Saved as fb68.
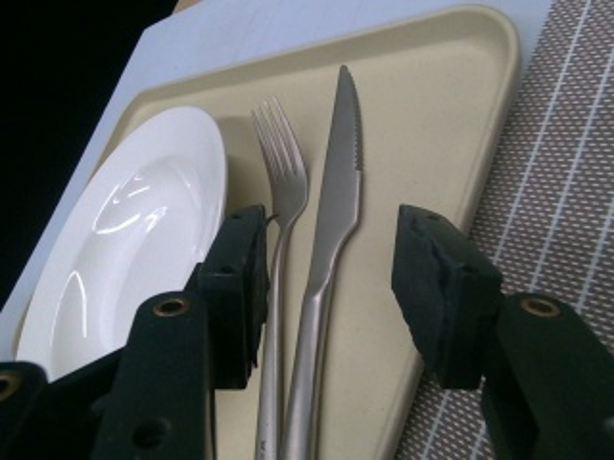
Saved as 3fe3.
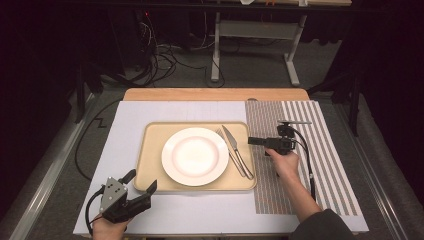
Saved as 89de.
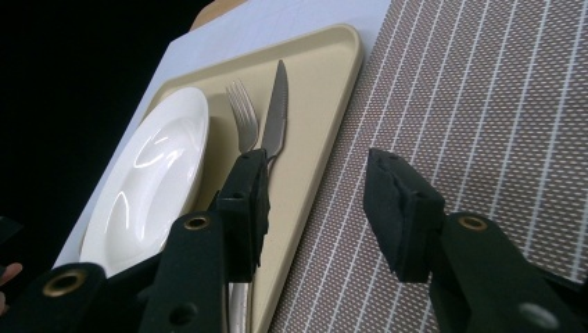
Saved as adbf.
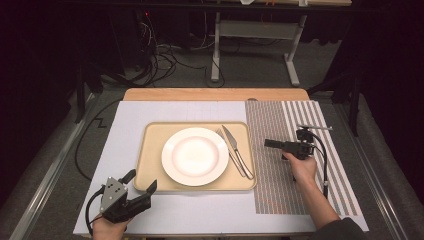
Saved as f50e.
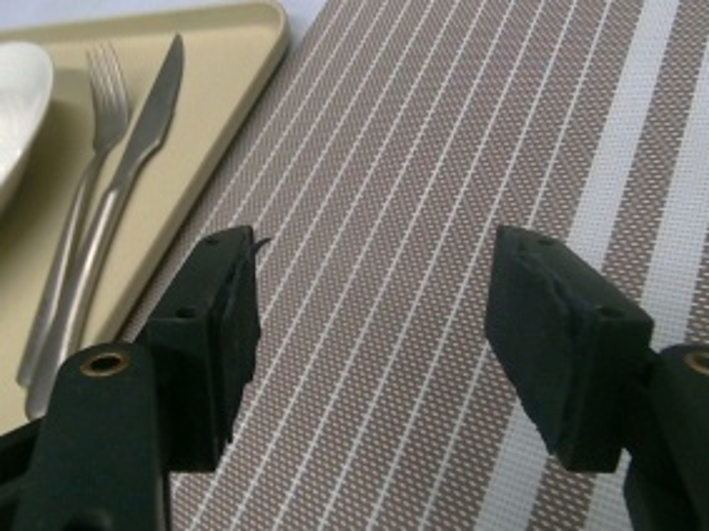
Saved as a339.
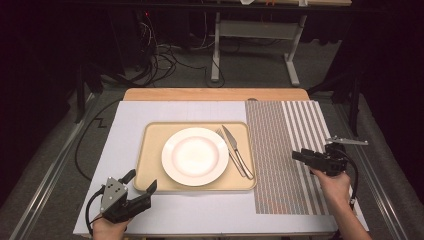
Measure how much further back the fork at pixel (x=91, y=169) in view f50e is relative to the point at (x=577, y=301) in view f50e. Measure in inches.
roughly 7.6 in
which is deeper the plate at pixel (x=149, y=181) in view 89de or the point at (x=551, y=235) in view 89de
the plate at pixel (x=149, y=181) in view 89de
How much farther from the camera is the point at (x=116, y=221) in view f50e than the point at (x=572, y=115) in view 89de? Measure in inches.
5.2 in
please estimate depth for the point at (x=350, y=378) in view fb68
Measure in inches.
roughly 5.9 in
